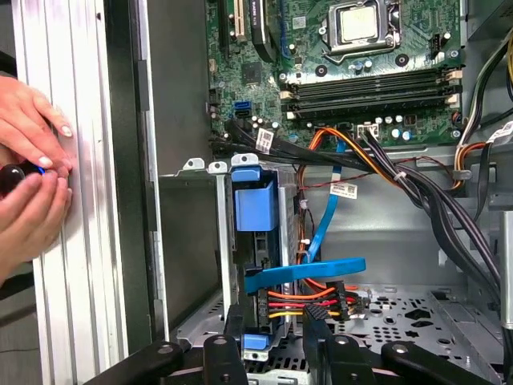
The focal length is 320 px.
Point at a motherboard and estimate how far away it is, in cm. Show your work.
Location: (298, 67)
Edge pixels: (209, 73), (461, 73)
Span in the image = 461 - 209 = 252 px
Real span ≈ 24.3 cm
Depth = focal length * real span / span in the image = 320 * 24.3 / 252 = 30.9 cm
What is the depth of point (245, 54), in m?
0.340
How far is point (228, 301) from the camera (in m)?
0.210
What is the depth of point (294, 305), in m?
0.197
